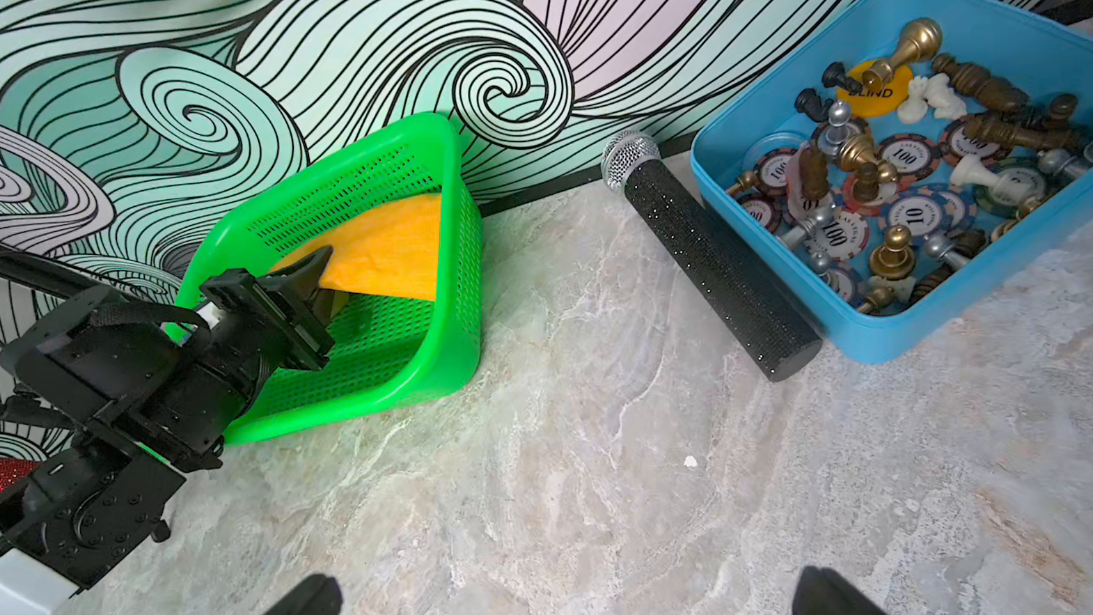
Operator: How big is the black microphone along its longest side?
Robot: 215 millimeters
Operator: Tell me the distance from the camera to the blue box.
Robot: 252 millimeters
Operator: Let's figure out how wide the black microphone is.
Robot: 41 millimeters
